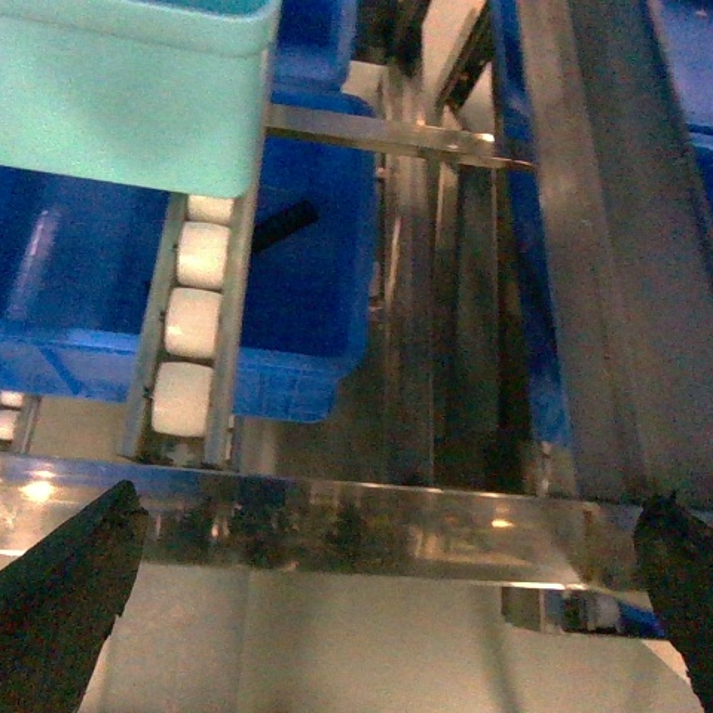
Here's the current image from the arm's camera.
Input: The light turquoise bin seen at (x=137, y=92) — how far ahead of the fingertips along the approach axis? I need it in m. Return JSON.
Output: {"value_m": 0.176}
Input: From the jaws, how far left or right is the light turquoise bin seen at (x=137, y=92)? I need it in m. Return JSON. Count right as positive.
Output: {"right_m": -0.090}
